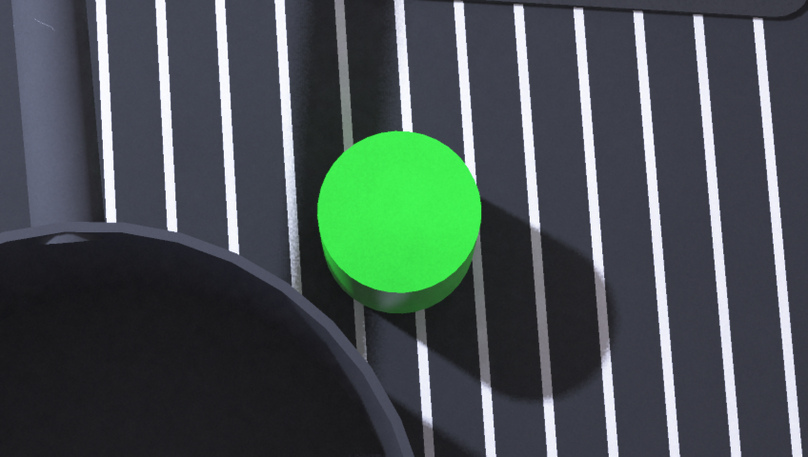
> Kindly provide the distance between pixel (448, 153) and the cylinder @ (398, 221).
Straight line: 2.7 cm.
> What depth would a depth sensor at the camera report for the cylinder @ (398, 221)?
Approximately 76.5 cm.
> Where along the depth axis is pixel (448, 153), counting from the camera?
Close to 76.9 cm.
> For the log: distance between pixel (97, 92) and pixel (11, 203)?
Looks like 4.8 cm.
